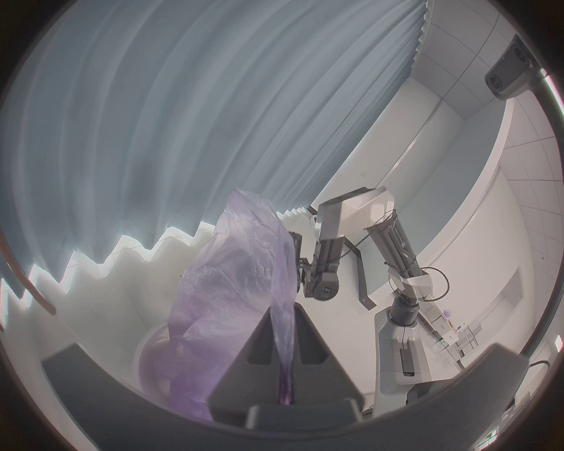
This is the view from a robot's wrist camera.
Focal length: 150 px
What distance separates point (x=354, y=353) from the camera? -> 68.1 cm
What distance separates point (x=184, y=217) from the camera? -> 62.0 cm
What distance separates point (x=276, y=113) from the camera? -> 58.0 cm
What distance separates point (x=357, y=129) from the camera? -> 139.1 cm
What distance separates point (x=316, y=109) from the camera? -> 70.1 cm
